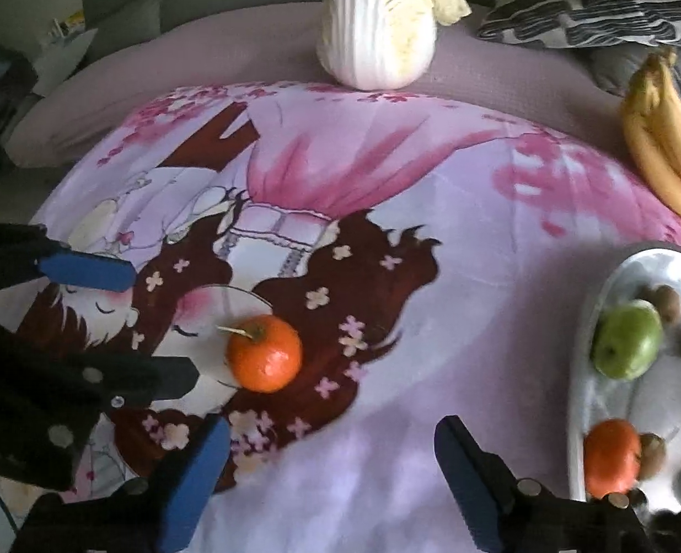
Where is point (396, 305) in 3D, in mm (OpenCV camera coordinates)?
(30, 15, 177)

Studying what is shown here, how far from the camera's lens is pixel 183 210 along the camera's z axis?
0.233m

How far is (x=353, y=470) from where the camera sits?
0.137m

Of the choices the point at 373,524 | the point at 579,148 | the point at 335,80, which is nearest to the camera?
the point at 373,524

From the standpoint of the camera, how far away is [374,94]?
305mm

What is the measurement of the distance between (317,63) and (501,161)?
0.284 meters

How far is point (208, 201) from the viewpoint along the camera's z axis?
23.5cm

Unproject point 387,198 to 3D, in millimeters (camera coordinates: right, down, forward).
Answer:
(31, -52, 219)

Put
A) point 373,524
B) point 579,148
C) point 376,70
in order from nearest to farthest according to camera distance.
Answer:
point 373,524 < point 579,148 < point 376,70

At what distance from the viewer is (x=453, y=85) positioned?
317mm

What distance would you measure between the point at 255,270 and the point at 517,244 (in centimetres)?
16.0

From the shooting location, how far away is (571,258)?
0.577 feet

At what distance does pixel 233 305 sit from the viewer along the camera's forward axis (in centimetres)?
19.2

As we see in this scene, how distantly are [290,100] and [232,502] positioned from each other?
34.4cm

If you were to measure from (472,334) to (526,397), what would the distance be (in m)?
0.043

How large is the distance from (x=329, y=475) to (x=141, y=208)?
244mm

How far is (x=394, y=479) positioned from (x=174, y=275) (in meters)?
0.180

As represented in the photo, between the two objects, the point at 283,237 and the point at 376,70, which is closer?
the point at 283,237

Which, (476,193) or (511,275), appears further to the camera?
(476,193)

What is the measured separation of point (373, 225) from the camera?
208 mm

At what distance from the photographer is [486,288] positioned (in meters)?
0.174

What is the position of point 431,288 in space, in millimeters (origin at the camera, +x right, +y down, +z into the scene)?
(49, 6, 178)

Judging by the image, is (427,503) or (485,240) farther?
(485,240)
